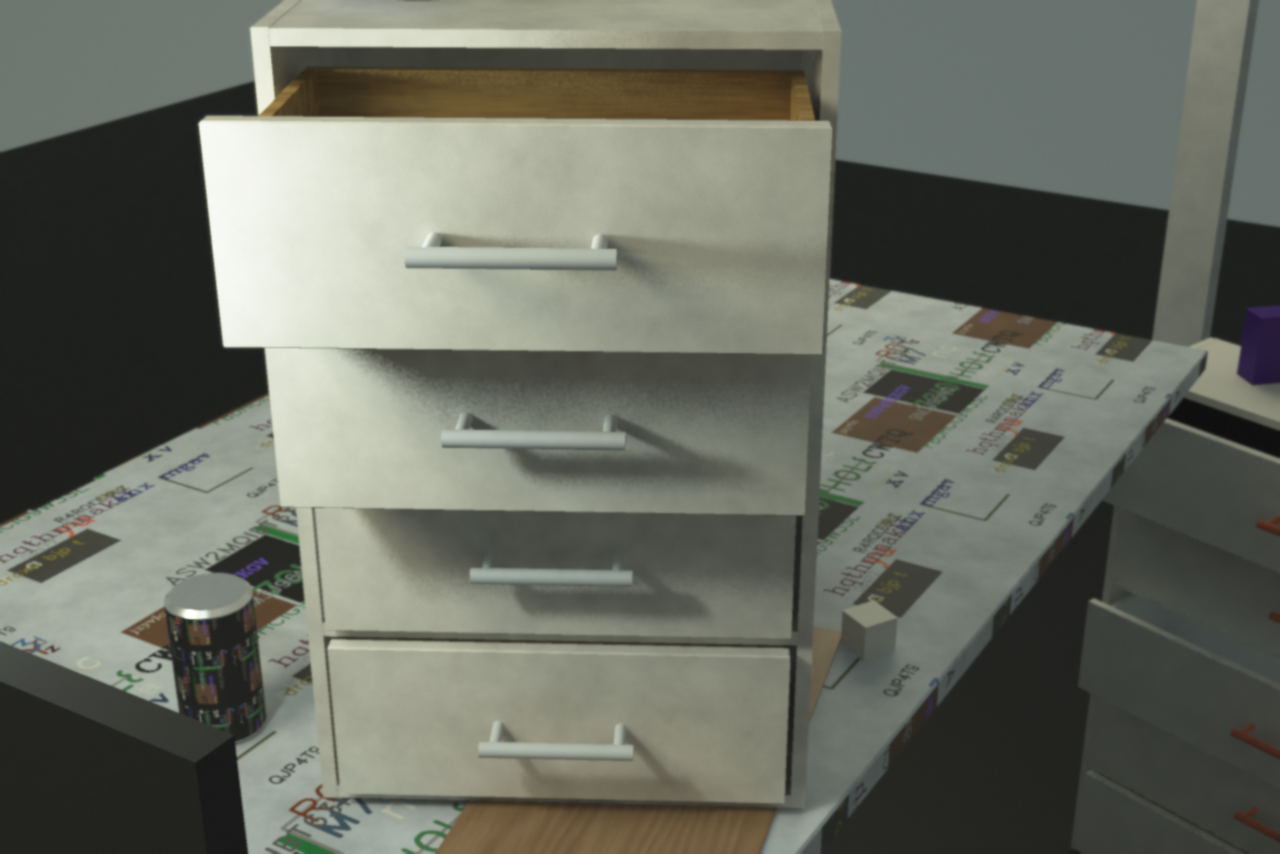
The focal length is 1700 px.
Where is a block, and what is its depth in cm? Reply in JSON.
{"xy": [868, 630], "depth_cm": 142.2}
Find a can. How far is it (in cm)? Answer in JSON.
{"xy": [216, 653], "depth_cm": 128.3}
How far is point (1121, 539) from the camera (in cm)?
229.8
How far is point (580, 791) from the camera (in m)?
1.233
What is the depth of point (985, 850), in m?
2.536
